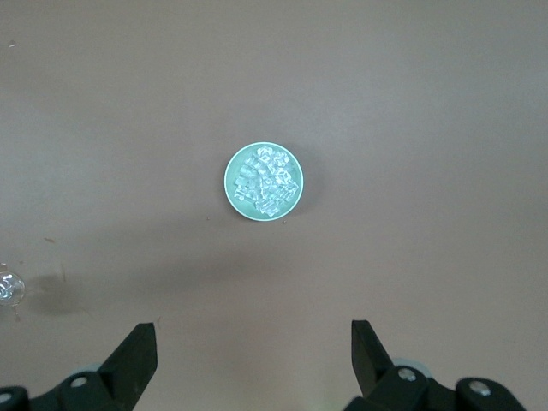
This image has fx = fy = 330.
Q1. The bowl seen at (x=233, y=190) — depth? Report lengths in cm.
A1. 58

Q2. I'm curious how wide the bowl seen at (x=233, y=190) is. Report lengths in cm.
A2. 14

